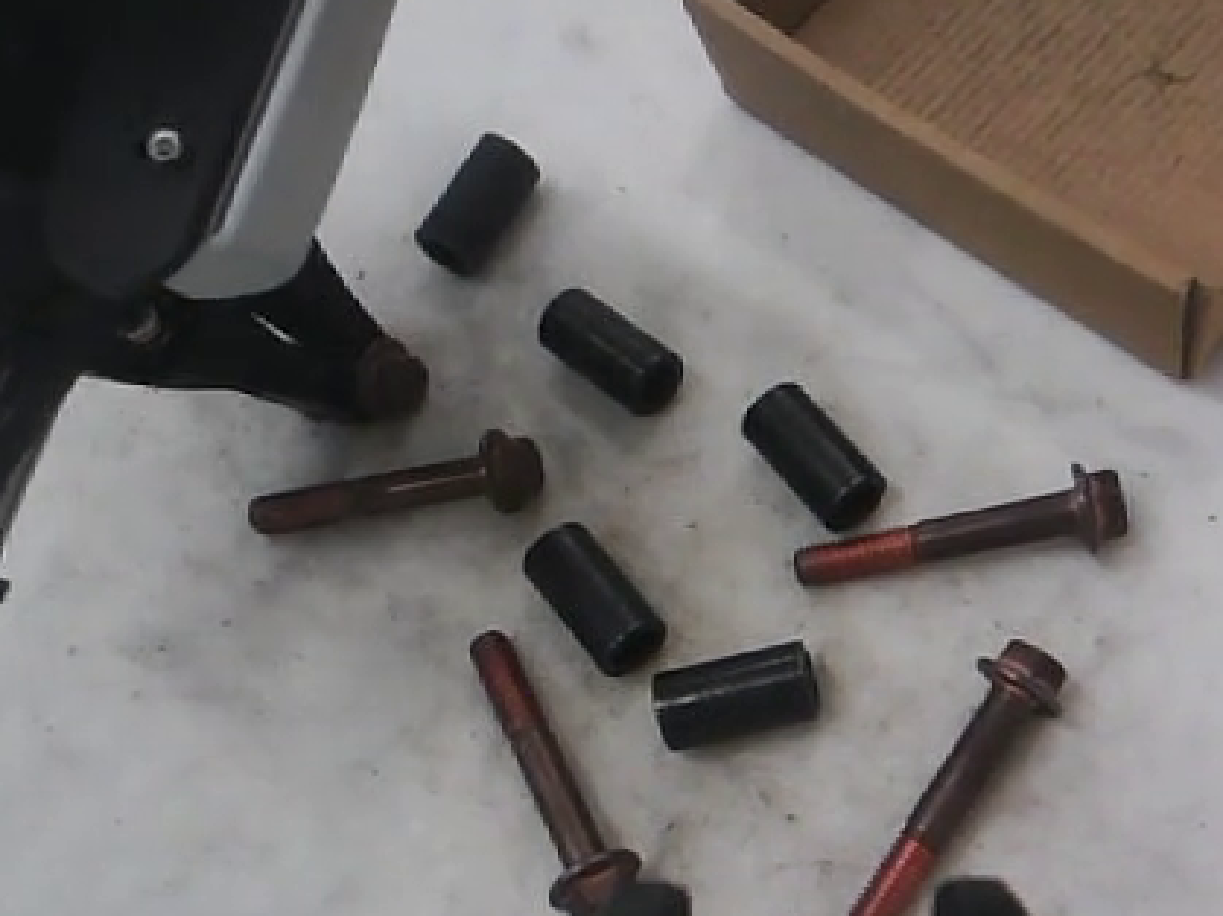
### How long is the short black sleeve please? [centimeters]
3.7 centimeters

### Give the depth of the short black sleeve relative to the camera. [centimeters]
30.8 centimeters

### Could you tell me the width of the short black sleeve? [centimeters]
1.7 centimeters

